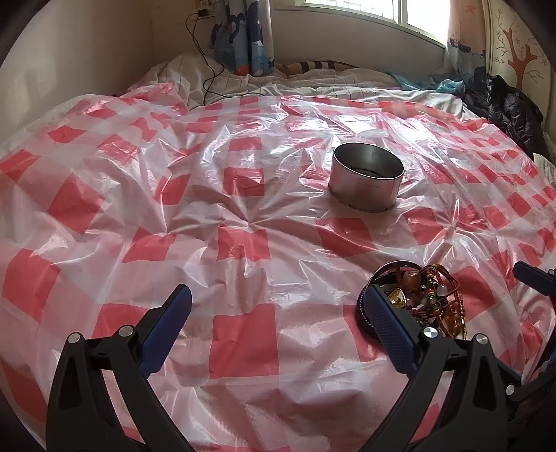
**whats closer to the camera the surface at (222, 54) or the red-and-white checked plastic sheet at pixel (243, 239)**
The nearer to the camera, of the surface at (222, 54) and the red-and-white checked plastic sheet at pixel (243, 239), is the red-and-white checked plastic sheet at pixel (243, 239).

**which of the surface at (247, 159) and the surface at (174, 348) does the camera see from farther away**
Looking at the surface at (247, 159) and the surface at (174, 348), the one further back is the surface at (247, 159).

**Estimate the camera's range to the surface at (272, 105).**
Looking through the camera, the surface at (272, 105) is about 0.525 m away.

